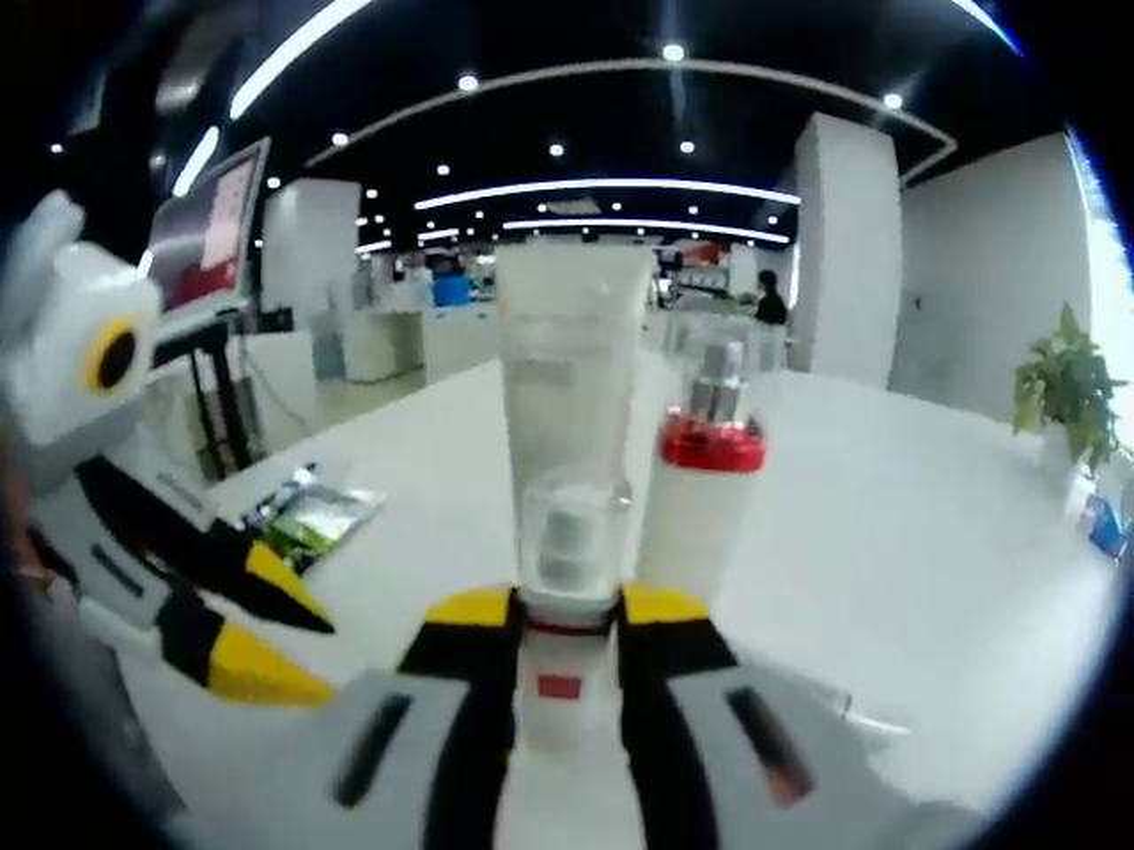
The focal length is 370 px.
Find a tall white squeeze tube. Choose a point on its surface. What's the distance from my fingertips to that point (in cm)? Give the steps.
Where the fingertips would meet: pixel (599, 573), depth ≈ 12.8 cm
Tall white squeeze tube: pixel (573, 300), depth ≈ 12.3 cm
Forward = object depth − fingertip depth = 12.3 − 12.8 = -0.5 cm
Right of the fingertips ≈ -1.0 cm
Down from the fingertips ≈ -9.8 cm
Total distance = √(forward² + right² + down²) = √((-0.5)² + (-1.0)² + (-9.8)²) = 9.9 cm
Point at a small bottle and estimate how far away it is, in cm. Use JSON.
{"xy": [711, 441], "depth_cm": 11.2}
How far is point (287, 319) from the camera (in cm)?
305.1
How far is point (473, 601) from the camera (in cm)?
9.2
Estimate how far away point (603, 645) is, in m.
0.098
